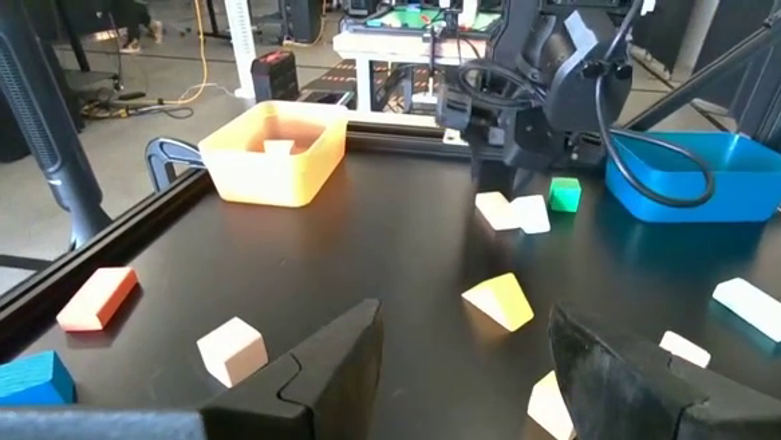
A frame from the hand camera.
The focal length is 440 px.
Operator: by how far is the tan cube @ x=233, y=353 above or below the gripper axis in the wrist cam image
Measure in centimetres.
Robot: down: 10.8
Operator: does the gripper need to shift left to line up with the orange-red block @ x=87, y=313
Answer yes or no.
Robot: yes
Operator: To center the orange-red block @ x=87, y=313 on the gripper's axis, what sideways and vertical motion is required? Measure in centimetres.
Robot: left: 27.4, then down: 10.5
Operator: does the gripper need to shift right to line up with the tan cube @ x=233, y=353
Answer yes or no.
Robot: no
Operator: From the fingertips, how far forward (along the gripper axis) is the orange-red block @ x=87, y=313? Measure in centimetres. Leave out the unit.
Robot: 19.3
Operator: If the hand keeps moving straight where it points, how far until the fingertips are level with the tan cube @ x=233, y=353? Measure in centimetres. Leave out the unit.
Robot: 14.6
